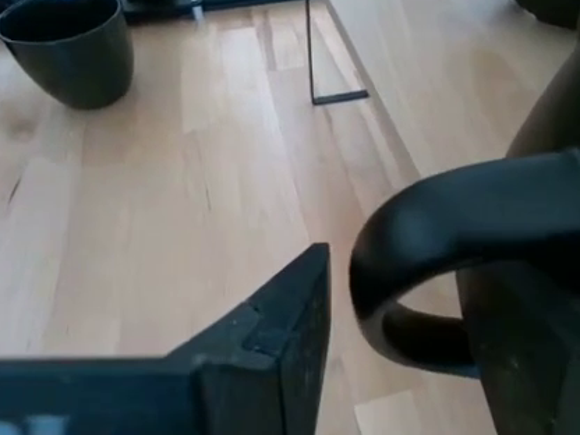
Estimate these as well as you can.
1. Compute the up-down displacement of the handle seen at (530, 209) from the gripper's pointing axis in the gripper's own frame. [inches]
up by 0.8
2. Is the handle seen at (530, 209) on the left or right of the gripper as seen in the photo?
right
3. How much distance separates the camera from the handle seen at (530, 209) (inches)?
3.5
